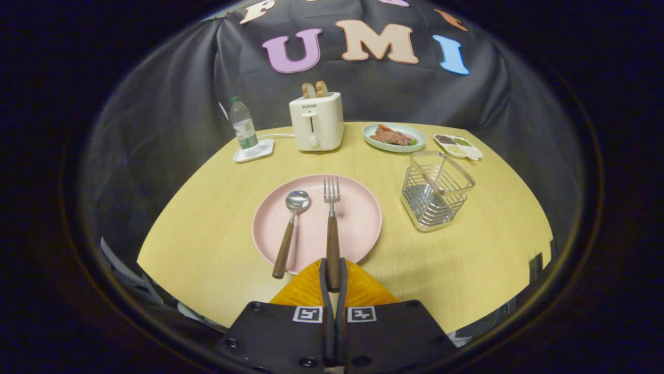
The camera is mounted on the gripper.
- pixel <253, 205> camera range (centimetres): 32.3
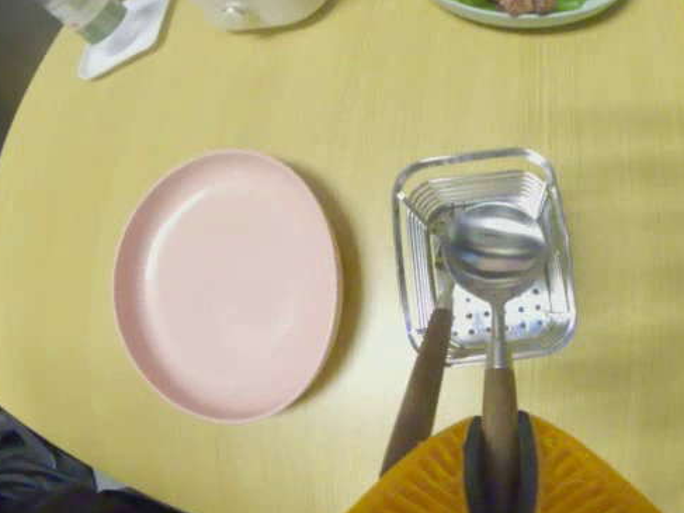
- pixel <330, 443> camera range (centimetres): 30.1
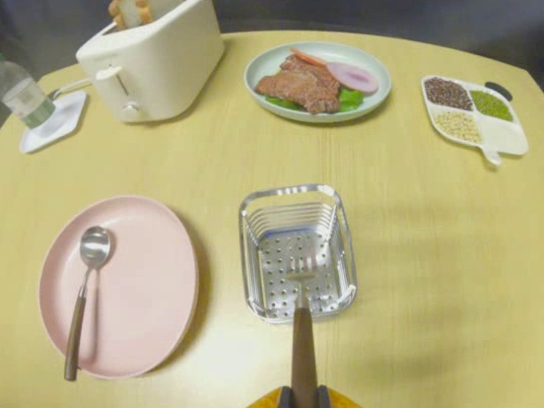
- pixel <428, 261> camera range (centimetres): 30.2
